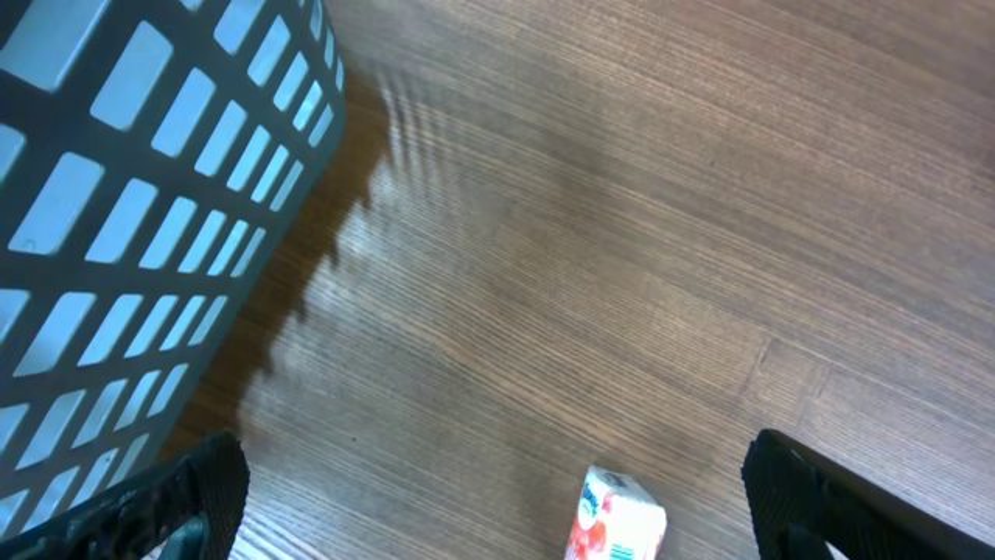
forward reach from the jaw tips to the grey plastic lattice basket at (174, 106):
0.08 meters
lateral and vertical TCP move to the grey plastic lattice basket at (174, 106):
left: 0.09 meters, up: 0.05 meters
